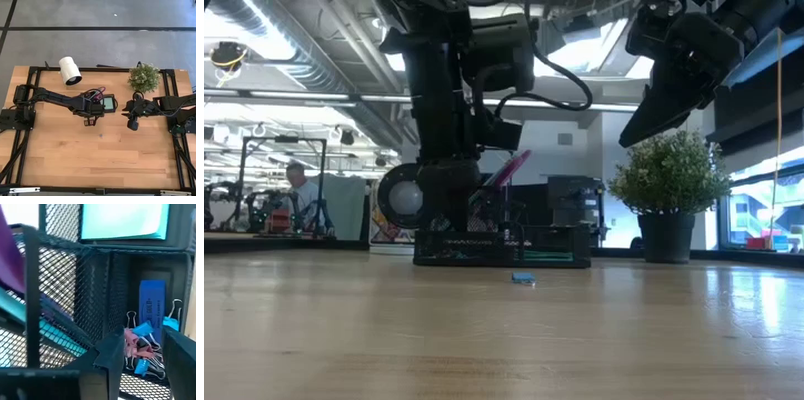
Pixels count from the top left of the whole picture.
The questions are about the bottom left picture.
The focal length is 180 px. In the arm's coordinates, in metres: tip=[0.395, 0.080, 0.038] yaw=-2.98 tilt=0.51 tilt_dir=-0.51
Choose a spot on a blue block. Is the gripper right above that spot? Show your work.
Blue block: at (152, 305)
Going straight down, the gripper lands at: (155, 324)
Gap right in the picture ≈ -0.002 m
Gap up in the picture ≈ 0.017 m
Picture right, in the arm's axes = (cos(yaw), sin(yaw)) = (cos(-2.98), sin(-2.98)) = (-0.987, -0.161)
Picture up, in the arm's axes = (-sin(yaw), cos(yaw)) = (0.161, -0.987)
Move = gap right · picture right + gap up · picture up = -0.002 · (-0.987, -0.161) + 0.017 · (0.161, -0.987) = (0.005, -0.016) m
New position = tip + move = (0.395, 0.080) + (0.005, -0.016) = (0.400, 0.064) m
Distance to move = √(0.005² + (-0.016)²) = 0.017 m
Lined up (within 0.02 m)? 0.017 < 0.02, so yes
